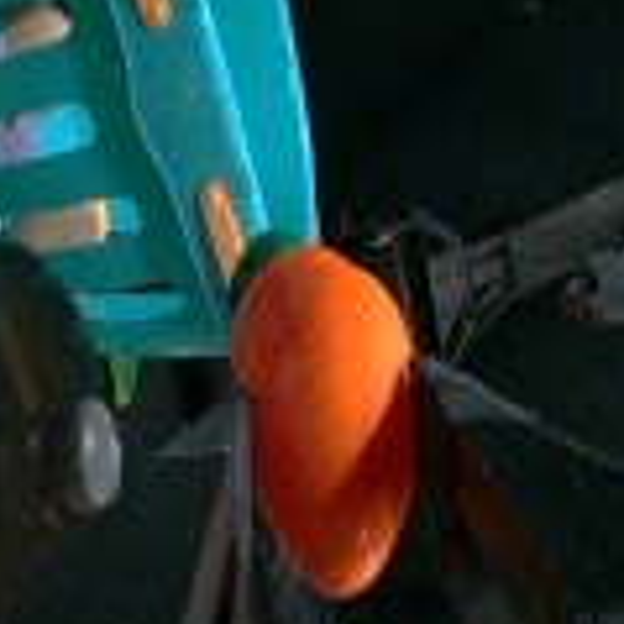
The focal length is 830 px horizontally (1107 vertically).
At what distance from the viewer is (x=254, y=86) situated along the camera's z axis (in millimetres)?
465

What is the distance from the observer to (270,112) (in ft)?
1.535

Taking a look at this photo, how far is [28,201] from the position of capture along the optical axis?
1.098 ft

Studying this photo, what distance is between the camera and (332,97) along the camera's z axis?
31.51 inches

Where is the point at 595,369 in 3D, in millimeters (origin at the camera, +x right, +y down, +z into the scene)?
(278, 42, 806)

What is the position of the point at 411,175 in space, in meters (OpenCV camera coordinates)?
(0.098, -0.101, 0.806)

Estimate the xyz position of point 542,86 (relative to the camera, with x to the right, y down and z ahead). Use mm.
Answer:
(219, -161, 777)

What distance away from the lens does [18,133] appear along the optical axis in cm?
32.8

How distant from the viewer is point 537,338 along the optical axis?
805 mm

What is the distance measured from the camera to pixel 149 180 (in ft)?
1.020

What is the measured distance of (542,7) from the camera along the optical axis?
765 mm

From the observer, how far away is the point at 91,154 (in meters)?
0.314

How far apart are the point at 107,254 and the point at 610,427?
620 mm
